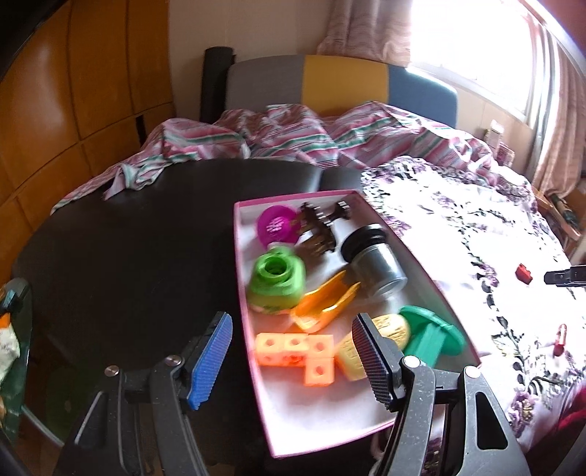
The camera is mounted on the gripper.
<question>Width of the green toy at (275, 288) please. Tell me briefly.</question>
<answer>Somewhere near 4.8 cm.</answer>
<question>What depth does the camera see the green toy at (275, 288) at? Tell me briefly.</question>
<answer>Estimated at 19.0 cm.</answer>
<question>What's the range from the camera to the pink-rimmed box at (302, 419)? Tell me briefly.</question>
<answer>Maybe 13.9 cm.</answer>
